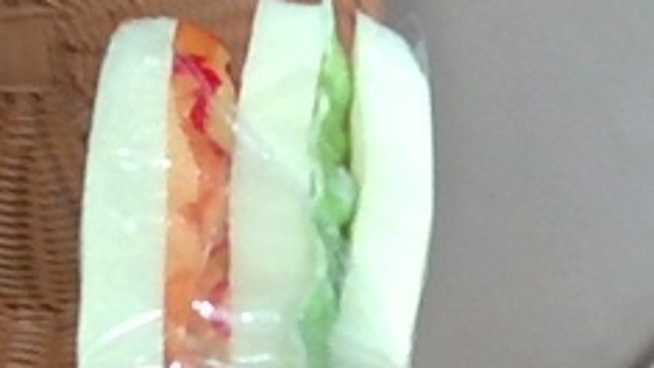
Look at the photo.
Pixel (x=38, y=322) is 2.1 cm above the work surface.
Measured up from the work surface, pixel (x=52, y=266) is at 1.6 cm.
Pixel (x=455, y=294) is 0.0 cm above the work surface.
